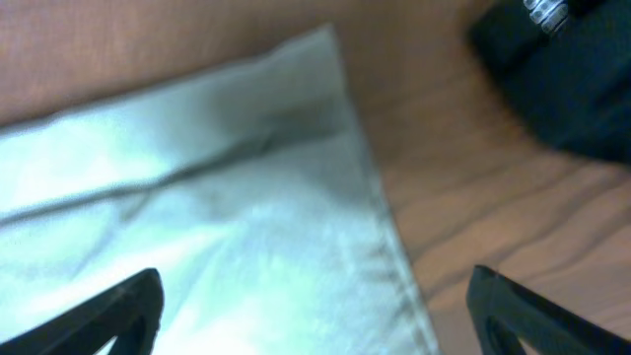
Who's farther from the camera here, the surface at (115, 35) or the surface at (114, 333)? Format: JSON
Answer: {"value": "surface at (115, 35)"}
I want to know how far the surface at (549, 215) is from the camera. Use centimeters. Format: JSON
Answer: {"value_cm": 17.0}
Estimate depth: the surface at (283, 107). Use centimeters. Format: JSON
Answer: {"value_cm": 16.1}
